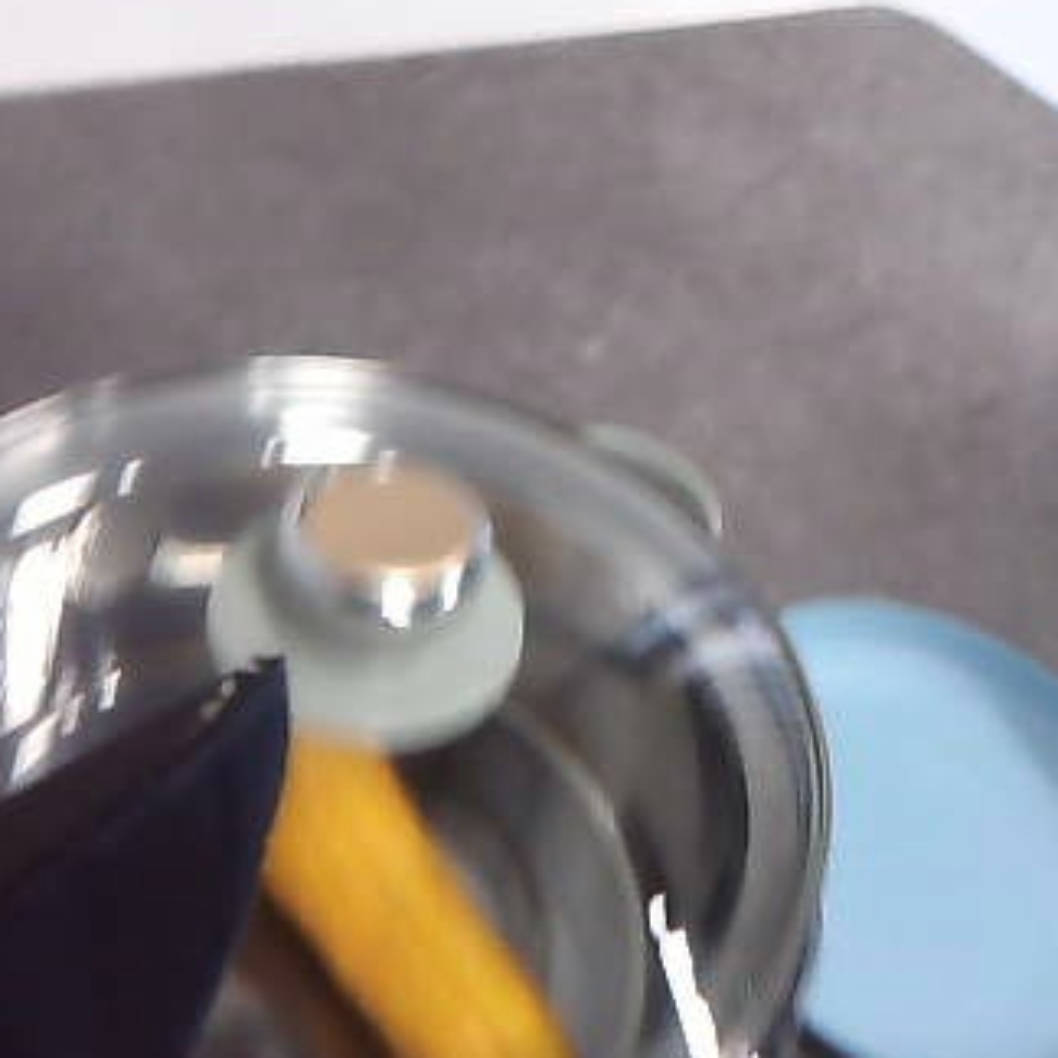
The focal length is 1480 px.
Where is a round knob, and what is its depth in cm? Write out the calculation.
Position in the image: (396, 537)
Endpoints: (304, 494), (476, 580)
Size in the image = √((476 - 304)² + (580 - 494)²) = 192 px
Actual size ≈ 4.3 cm
Depth = focal length × actual size / size in the image = 1480 × 4.3 / 192 = 33.1 cm
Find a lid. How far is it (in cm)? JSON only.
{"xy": [491, 609], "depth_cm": 34.9}
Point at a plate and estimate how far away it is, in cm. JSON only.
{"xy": [1013, 935], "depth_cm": 52.0}
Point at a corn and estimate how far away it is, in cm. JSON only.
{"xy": [367, 886], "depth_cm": 37.9}
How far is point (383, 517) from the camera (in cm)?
33.4
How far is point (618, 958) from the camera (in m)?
0.423
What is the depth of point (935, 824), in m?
0.548
